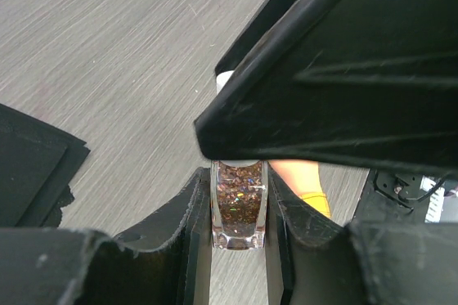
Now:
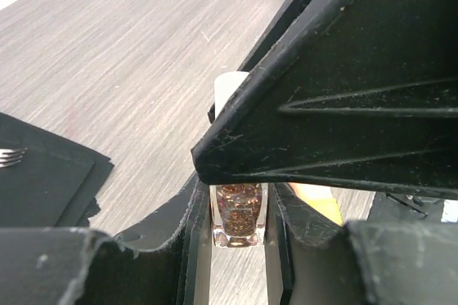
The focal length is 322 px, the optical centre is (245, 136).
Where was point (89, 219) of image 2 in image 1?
[62, 209]
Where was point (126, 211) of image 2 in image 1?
[103, 201]
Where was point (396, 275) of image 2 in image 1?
on the gripper
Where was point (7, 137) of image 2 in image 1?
out of view
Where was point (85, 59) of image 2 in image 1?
[57, 28]
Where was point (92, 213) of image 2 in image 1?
[65, 202]
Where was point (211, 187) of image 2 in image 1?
moved
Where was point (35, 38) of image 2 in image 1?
out of view
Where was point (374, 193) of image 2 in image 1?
[362, 186]
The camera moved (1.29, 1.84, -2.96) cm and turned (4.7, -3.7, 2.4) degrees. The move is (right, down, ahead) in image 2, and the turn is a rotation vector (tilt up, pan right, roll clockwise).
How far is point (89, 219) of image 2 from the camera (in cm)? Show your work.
In image 1: (62, 209)
Lens distortion: small
With the camera's turn undone = (62, 209) rotated by (-4.7, 3.7, -2.4) degrees = (88, 242)
Disparity in y = 242 - 219 = 23 px
Pixels from centre = 242 - 136 = 106 px
Depth = (focal length * move down - pixels from centre * move ahead) / disparity = (322 * 1.84 - 106 * (-2.96)) / 23 = (592.48 - (-313.76)) / 23 = 906.24 / 23 = 39.4 cm
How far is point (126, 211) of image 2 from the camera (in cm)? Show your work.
In image 1: (103, 201)
Lens distortion: small
With the camera's turn undone = (103, 201) rotated by (-4.7, 3.7, -2.4) degrees = (128, 232)
Disparity in y = 232 - 211 = 21 px
Pixels from centre = 232 - 136 = 96 px
Depth = (focal length * move down - pixels from centre * move ahead) / disparity = (322 * 1.84 - 96 * (-2.96)) / 21 = (592.48 - (-284.16)) / 21 = 876.64 / 21 = 41.7 cm
